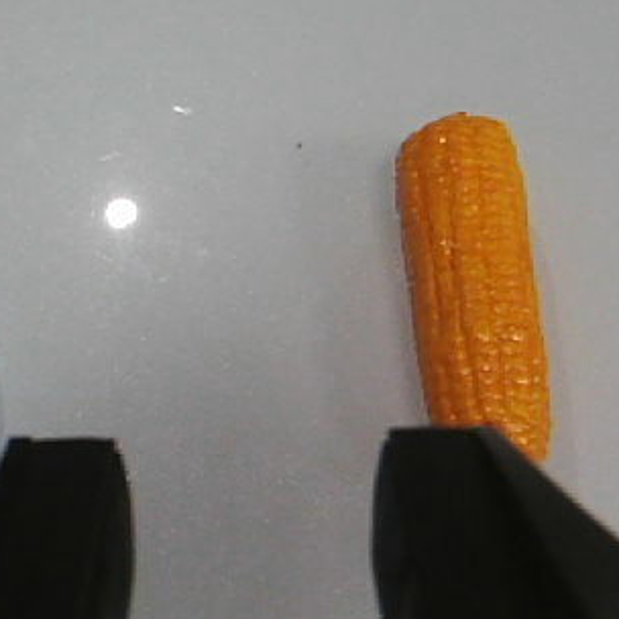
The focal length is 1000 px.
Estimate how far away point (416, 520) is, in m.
0.097
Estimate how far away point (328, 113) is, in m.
0.410
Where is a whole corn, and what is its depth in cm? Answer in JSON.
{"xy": [477, 328], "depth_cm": 31.6}
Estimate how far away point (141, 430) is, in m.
0.354
